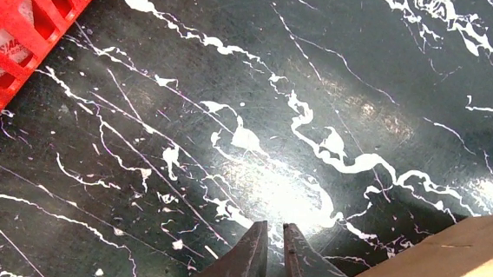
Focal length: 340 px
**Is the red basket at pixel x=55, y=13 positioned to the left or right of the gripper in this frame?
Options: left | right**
left

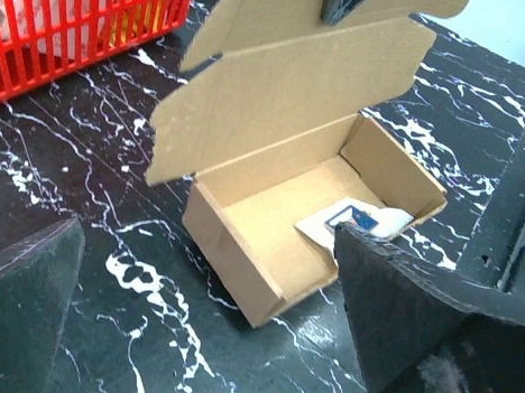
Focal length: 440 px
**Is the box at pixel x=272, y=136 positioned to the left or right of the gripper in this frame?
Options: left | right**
right

